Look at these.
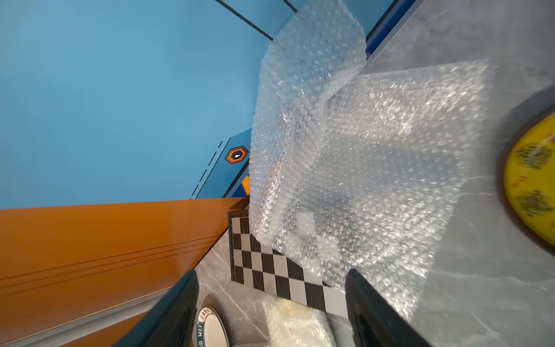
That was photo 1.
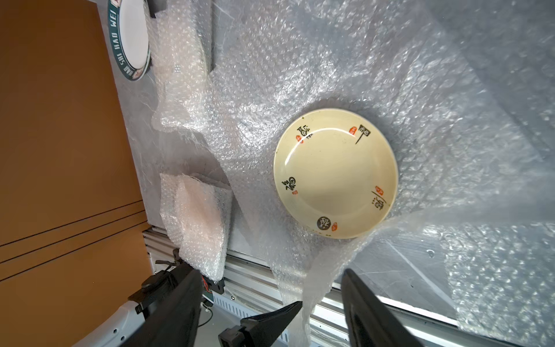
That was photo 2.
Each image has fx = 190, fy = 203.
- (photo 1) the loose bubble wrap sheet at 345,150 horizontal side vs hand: right
